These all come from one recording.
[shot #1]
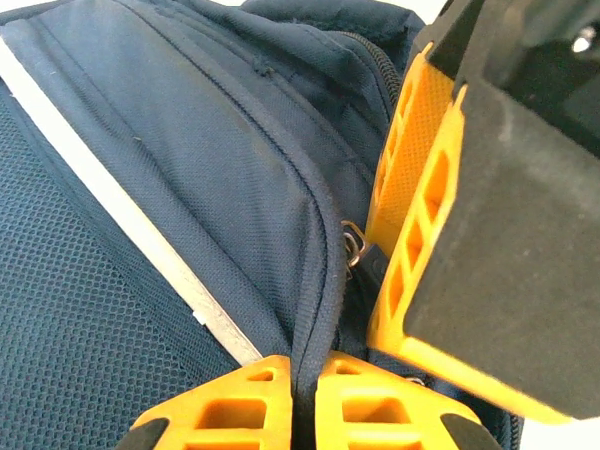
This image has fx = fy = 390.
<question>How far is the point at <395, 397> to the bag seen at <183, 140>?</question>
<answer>approx. 0.090 meters</answer>
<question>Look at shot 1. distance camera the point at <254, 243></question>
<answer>approx. 0.107 meters</answer>
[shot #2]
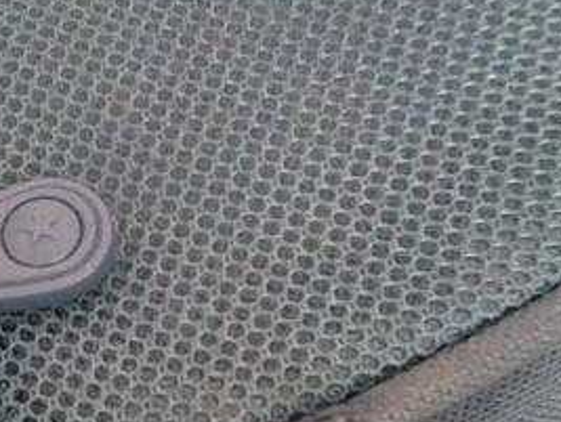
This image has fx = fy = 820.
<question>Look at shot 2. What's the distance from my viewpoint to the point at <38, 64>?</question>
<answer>approx. 0.099 meters</answer>
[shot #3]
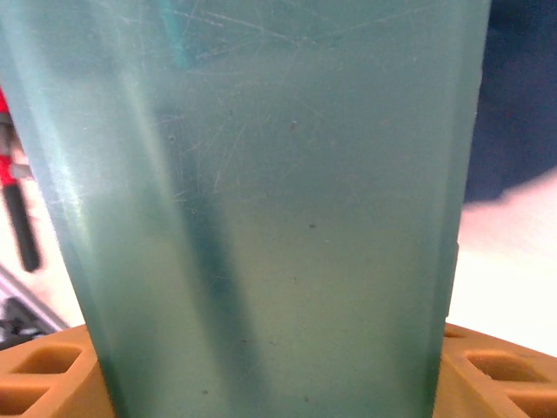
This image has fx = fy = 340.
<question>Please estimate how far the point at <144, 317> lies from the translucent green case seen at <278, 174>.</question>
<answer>approx. 0.037 meters</answer>
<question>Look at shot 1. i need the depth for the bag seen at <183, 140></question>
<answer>approx. 0.117 meters</answer>
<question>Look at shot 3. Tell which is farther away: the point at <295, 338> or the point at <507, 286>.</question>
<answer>the point at <507, 286></answer>
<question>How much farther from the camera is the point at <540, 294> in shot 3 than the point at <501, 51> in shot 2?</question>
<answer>0.074 meters</answer>
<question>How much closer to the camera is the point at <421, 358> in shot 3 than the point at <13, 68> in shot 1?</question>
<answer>0.075 meters</answer>
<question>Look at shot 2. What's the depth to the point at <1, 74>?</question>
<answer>approx. 0.097 meters</answer>
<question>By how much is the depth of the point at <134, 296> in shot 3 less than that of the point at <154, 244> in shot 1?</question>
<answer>0.048 meters</answer>
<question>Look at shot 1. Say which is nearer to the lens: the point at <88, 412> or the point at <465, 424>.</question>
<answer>the point at <465, 424></answer>
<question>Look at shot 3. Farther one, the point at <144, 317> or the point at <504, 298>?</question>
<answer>the point at <504, 298></answer>
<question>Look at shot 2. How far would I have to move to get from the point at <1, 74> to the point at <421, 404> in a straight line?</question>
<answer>approx. 0.061 meters</answer>
